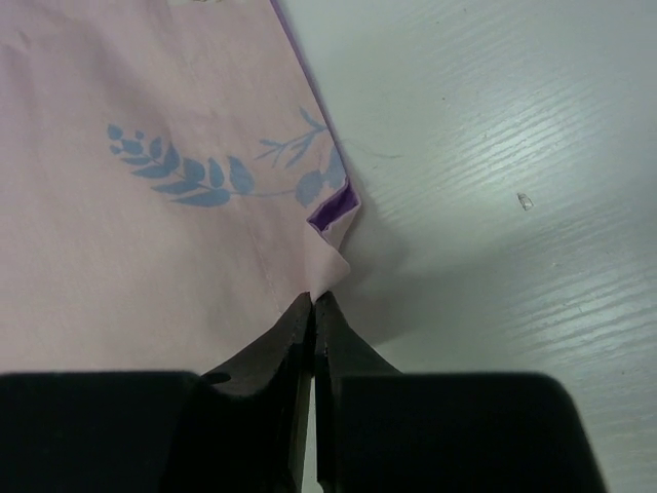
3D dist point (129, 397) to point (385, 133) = 15.1 cm.
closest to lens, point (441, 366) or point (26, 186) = Point (441, 366).
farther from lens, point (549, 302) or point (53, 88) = Point (53, 88).
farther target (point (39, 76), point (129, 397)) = Point (39, 76).
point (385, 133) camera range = 16.6 cm.
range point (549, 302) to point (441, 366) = 4.8 cm.
